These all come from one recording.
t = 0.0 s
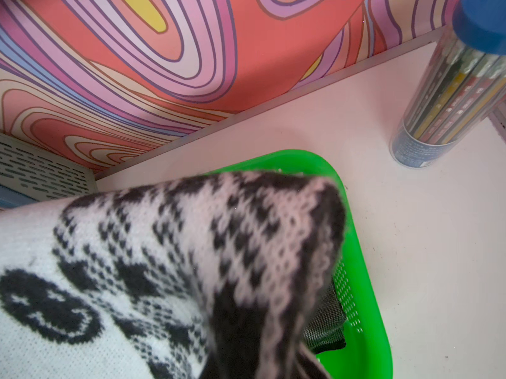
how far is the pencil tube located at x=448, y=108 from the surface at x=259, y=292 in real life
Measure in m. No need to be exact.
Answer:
About 0.24 metres
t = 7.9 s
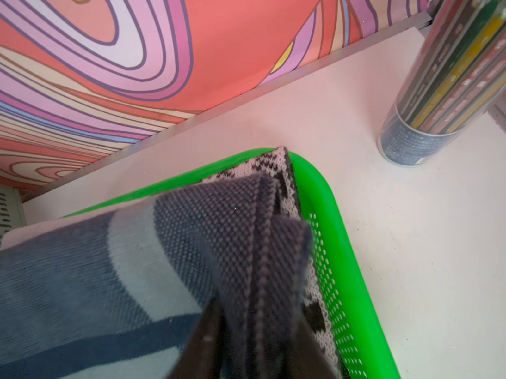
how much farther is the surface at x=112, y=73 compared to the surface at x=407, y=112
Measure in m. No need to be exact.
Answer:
About 0.11 metres
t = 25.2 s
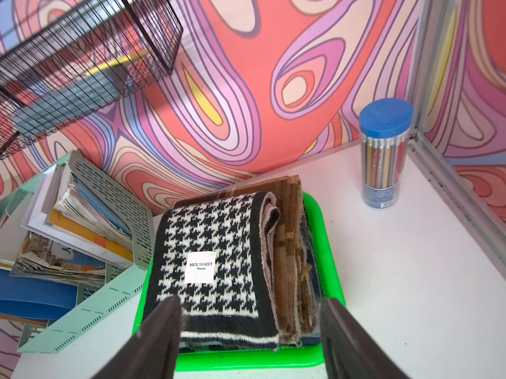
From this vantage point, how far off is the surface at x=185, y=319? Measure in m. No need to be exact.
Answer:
About 0.29 metres
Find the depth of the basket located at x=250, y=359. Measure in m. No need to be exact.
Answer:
About 0.30 metres
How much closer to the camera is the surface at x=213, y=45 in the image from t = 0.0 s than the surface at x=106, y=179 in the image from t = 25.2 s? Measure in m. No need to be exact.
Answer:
0.26 metres
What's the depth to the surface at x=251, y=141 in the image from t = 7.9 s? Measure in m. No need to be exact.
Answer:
About 0.33 metres
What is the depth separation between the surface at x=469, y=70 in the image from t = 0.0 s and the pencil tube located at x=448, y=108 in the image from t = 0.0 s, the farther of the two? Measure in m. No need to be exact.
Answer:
About 0.04 metres
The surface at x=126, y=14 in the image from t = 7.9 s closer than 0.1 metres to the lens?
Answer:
No
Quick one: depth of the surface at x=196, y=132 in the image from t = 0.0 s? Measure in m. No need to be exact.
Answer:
About 0.48 metres
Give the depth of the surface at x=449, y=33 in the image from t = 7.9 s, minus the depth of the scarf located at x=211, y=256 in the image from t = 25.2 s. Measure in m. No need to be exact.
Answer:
-0.18 metres
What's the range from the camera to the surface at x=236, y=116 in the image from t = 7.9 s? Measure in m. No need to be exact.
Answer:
About 0.35 metres
